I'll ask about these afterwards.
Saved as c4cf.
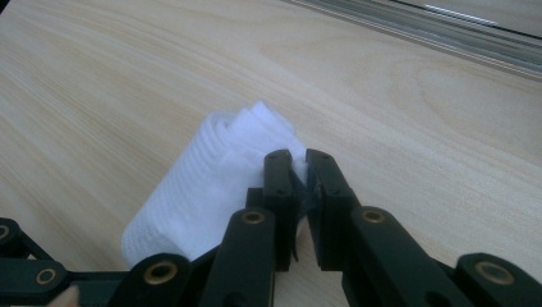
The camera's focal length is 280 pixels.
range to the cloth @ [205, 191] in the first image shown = 10 centimetres
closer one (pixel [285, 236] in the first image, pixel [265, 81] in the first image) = pixel [285, 236] in the first image
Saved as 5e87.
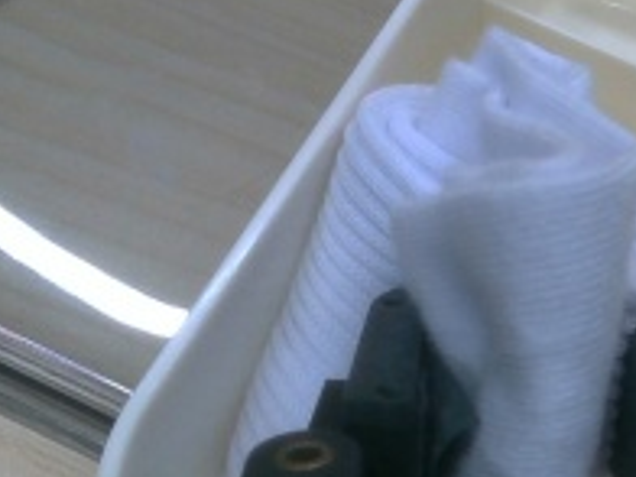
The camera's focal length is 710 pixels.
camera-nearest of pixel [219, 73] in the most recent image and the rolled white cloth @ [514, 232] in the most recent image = the rolled white cloth @ [514, 232] in the most recent image
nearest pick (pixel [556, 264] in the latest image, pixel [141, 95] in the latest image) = pixel [556, 264] in the latest image
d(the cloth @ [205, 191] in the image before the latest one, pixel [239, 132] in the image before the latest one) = 2 centimetres
